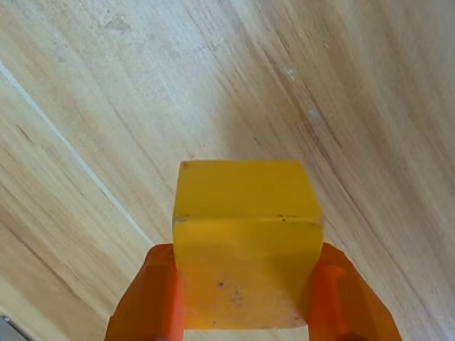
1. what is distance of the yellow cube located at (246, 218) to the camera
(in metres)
0.119 m
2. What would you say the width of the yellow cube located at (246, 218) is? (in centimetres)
4.0 cm
